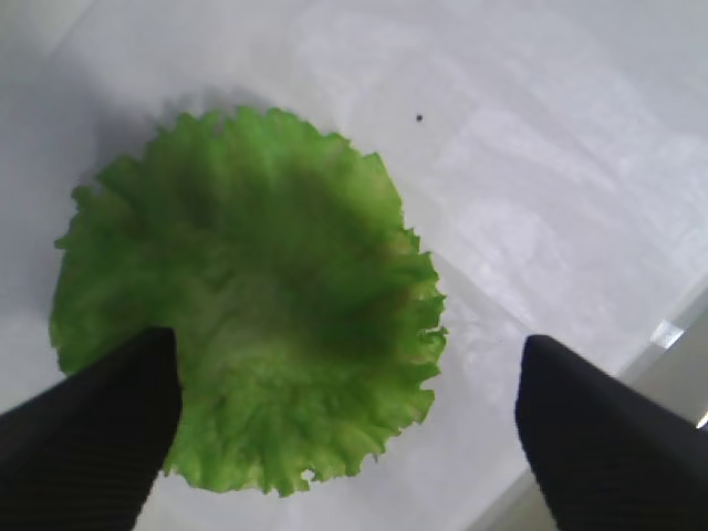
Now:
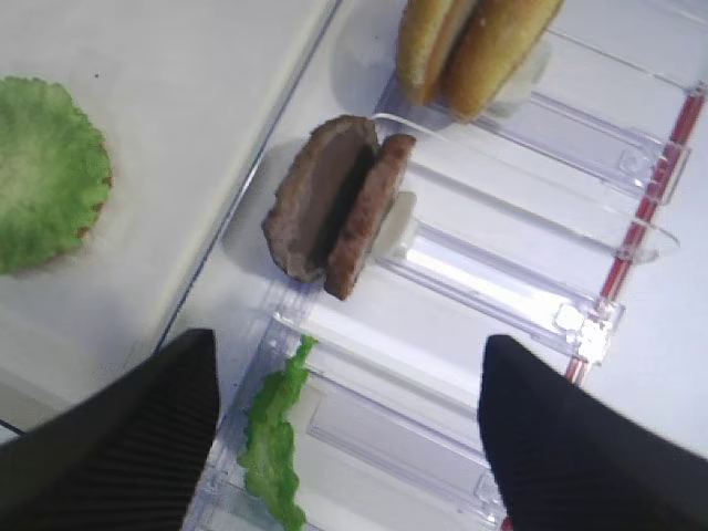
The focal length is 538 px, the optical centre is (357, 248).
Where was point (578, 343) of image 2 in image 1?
out of view
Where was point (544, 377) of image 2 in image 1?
on the gripper
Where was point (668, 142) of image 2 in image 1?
out of view
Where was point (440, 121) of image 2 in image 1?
out of view
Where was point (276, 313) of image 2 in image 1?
out of view
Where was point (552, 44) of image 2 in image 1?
out of view
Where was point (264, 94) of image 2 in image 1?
out of view
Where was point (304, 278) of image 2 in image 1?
out of view
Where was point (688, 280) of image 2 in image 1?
out of view
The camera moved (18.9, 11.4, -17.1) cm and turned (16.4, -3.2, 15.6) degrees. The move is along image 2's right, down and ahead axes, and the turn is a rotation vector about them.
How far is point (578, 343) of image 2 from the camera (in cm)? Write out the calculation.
Same point in image 1: out of view, so can't triangulate
Depth ≈ 32.0 cm
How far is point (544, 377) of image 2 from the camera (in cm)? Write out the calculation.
Same point in image 1: it moves with the camera, so can't triangulate
Depth ≈ 9.7 cm
